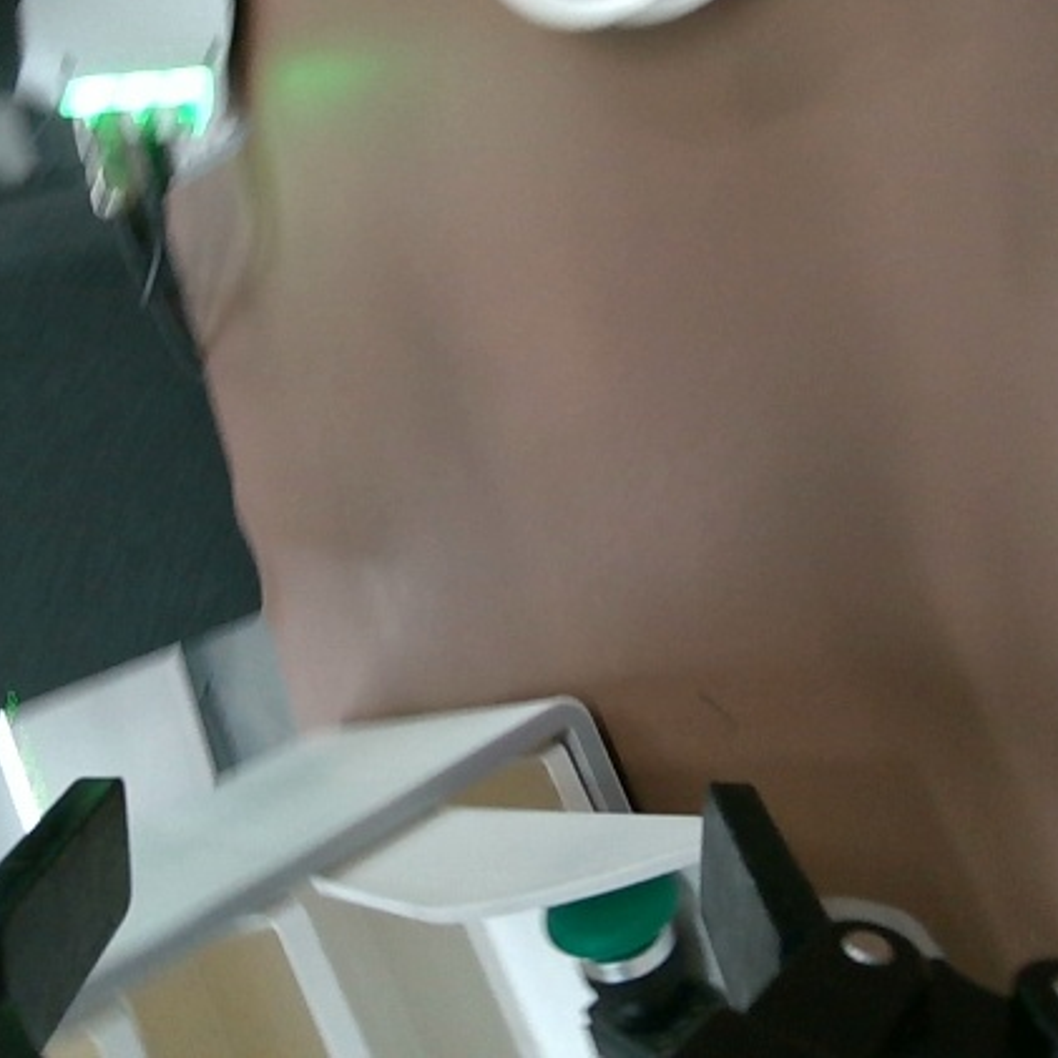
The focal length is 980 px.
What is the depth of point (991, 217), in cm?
23.1
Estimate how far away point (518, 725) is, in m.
0.421
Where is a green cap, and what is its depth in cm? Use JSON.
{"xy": [614, 926], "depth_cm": 26.4}
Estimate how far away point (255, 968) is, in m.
0.354
